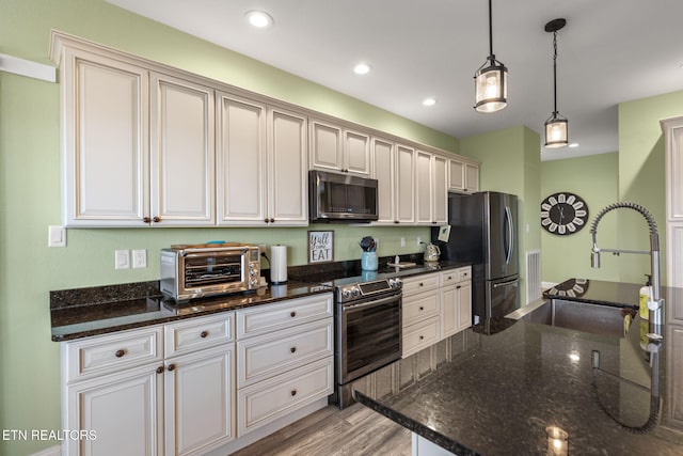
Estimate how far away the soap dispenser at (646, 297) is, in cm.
139.6
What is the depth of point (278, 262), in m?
2.625
